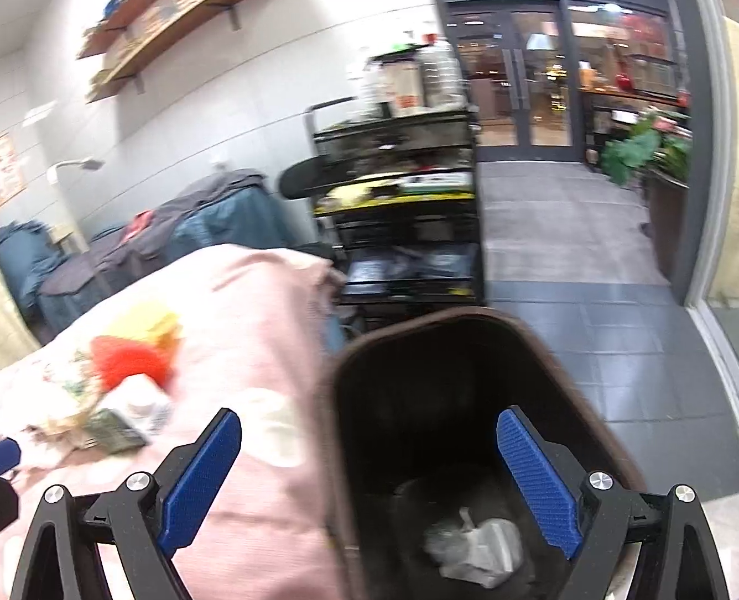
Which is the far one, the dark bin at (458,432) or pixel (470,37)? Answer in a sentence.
Out of the dark bin at (458,432) and pixel (470,37), the one further from the camera is pixel (470,37).
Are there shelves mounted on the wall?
Yes, there are wooden shelves on the wall.
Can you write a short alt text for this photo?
A gripper with blue pads reaches over a dark bin beside a bed covered in pink cloth, with a black cart behind.
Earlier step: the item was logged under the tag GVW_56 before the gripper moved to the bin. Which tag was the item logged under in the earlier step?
The item was logged under the tag GVW_56.
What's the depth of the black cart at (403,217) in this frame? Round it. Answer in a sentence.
The black cart at (403,217) has a depth from the camera of 79 cm.
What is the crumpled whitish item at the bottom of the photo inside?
The dark bin
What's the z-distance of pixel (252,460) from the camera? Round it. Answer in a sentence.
The range from the camera to pixel (252,460) is 19 cm.
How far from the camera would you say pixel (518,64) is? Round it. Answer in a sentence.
Judging by eye, pixel (518,64) is 301 cm from the camera.
